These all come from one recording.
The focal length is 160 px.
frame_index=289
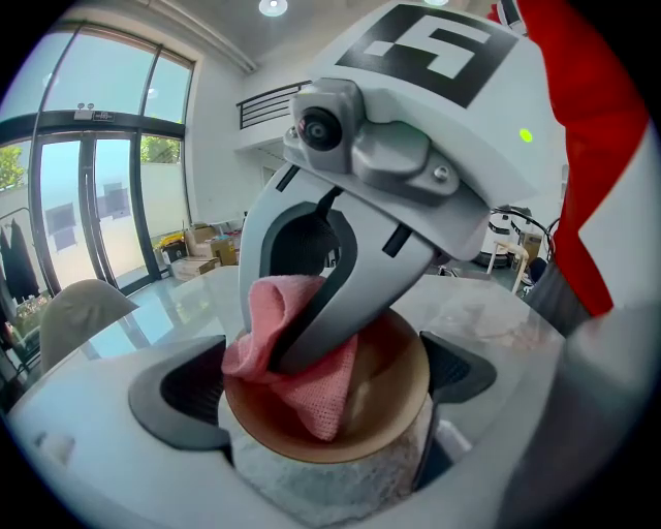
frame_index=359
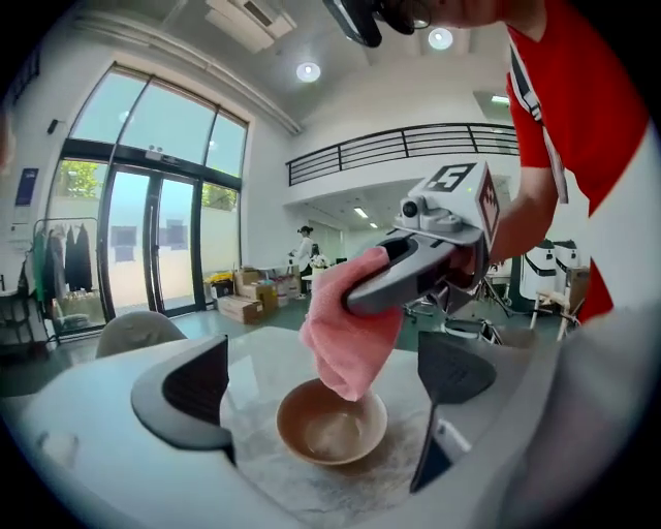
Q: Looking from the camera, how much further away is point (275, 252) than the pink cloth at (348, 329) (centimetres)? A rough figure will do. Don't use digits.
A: three hundred sixty-five centimetres
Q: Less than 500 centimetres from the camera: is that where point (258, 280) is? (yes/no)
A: yes
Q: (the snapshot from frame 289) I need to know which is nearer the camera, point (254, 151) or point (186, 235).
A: point (186, 235)
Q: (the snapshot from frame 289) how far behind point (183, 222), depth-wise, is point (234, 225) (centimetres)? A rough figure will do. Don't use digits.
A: seventy-six centimetres
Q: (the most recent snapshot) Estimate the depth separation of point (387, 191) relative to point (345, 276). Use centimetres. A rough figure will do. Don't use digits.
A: three hundred sixty-three centimetres
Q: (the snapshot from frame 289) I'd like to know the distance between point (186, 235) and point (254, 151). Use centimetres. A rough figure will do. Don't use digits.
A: three hundred five centimetres
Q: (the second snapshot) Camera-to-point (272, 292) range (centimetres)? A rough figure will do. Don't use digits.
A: two hundred seventy-eight centimetres
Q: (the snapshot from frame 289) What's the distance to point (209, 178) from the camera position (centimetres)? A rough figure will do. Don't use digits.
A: two hundred forty-two centimetres
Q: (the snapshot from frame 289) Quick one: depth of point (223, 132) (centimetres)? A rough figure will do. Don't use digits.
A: two hundred forty-four centimetres
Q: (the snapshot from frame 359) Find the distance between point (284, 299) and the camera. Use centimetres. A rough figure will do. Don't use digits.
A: three hundred five centimetres
